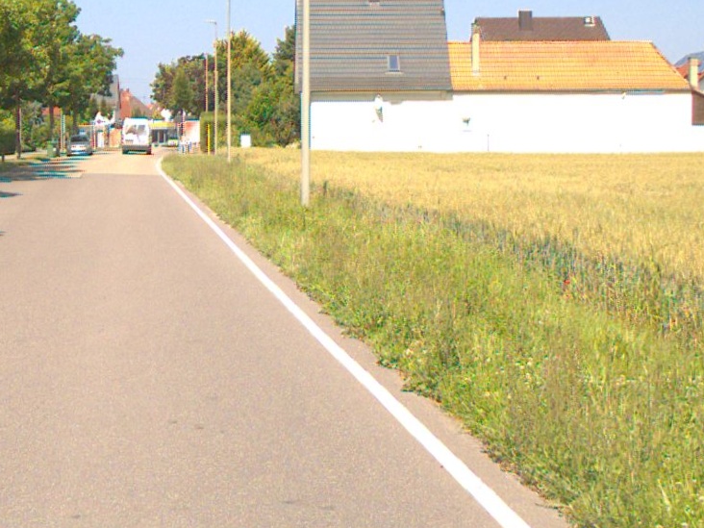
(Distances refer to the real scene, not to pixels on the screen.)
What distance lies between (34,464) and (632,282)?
23.1 feet

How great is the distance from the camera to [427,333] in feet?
34.7

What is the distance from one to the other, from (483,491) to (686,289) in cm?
542

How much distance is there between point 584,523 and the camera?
645 cm

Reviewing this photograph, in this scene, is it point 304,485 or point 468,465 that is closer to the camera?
point 304,485

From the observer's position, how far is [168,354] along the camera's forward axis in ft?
36.5

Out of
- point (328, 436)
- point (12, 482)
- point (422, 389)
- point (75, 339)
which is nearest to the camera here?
point (12, 482)

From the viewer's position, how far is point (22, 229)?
24853 mm

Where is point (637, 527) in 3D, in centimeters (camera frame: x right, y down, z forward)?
(107, 94, 616)

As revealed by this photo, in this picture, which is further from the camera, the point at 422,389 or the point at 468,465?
the point at 422,389

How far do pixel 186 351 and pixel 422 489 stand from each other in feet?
14.8

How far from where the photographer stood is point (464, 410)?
9019mm

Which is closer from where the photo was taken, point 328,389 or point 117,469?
point 117,469

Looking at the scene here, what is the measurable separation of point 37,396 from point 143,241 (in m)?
13.6

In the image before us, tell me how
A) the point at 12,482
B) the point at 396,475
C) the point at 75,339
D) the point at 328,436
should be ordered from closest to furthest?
the point at 12,482, the point at 396,475, the point at 328,436, the point at 75,339

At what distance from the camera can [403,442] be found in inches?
320

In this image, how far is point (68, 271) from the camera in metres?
17.7

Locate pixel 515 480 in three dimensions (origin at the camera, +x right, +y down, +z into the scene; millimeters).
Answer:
(739, 941, 7379)

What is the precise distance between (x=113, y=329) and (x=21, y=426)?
4.26 m

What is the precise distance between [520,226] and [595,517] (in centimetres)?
1038

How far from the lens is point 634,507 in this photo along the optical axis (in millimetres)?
6223

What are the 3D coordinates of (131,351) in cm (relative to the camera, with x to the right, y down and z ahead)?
(-158, 60, 1113)

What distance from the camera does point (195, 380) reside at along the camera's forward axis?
9.98m
